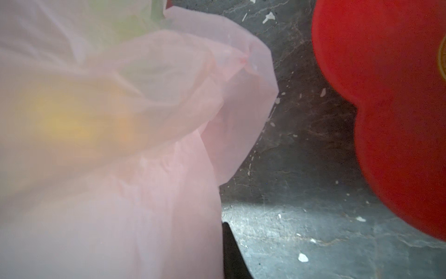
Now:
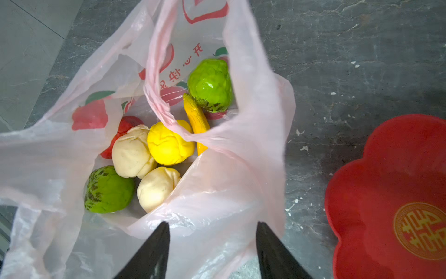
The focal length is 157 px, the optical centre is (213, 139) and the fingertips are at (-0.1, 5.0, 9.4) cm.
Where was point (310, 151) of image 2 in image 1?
[279, 15]
